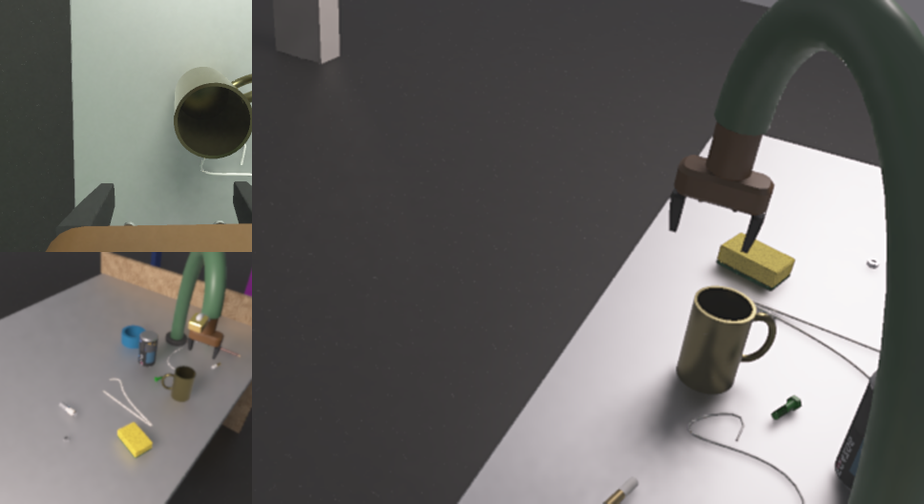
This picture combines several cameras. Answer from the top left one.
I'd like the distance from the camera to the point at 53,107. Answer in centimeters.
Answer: 108.8 cm
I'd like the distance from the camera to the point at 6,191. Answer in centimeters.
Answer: 125.5 cm
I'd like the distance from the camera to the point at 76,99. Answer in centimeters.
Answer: 33.9 cm
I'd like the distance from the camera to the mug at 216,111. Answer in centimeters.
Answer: 30.8 cm
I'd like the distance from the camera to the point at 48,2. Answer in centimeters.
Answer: 95.3 cm
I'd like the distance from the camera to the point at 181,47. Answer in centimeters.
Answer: 29.3 cm
